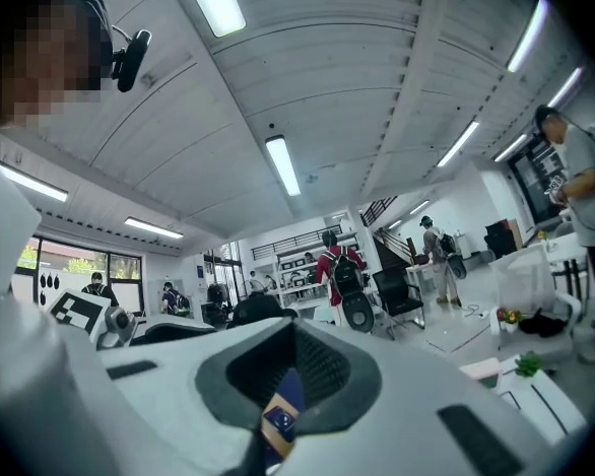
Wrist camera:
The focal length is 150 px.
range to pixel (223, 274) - 4.429 m
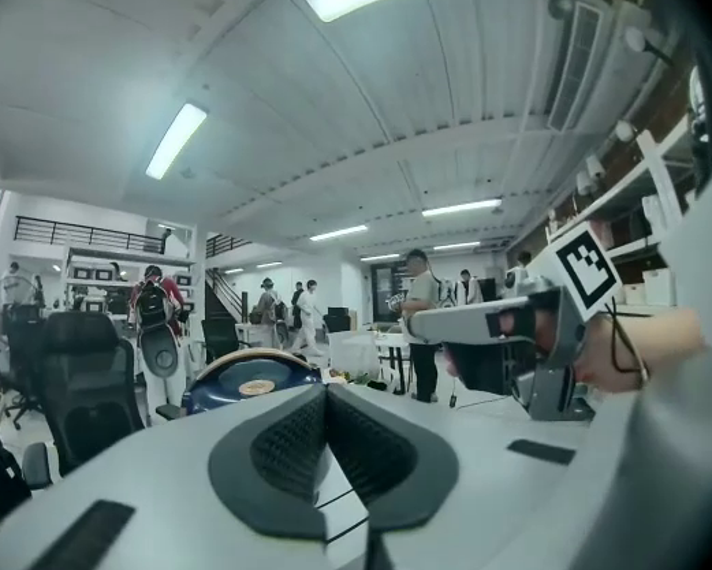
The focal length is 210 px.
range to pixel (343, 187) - 2.951 m
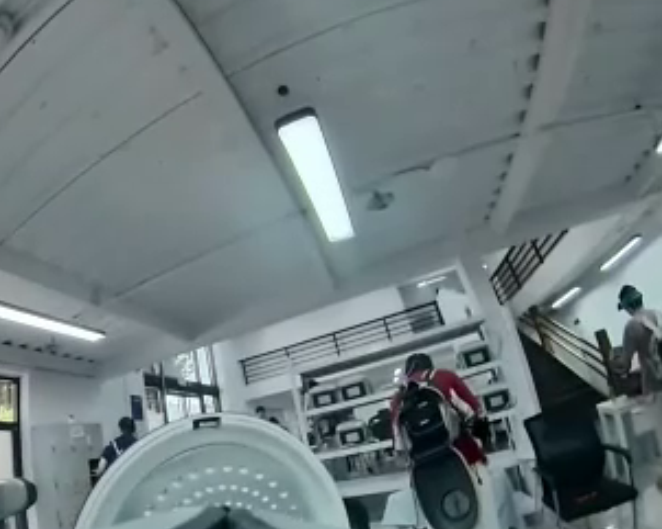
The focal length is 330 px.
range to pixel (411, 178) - 2.761 m
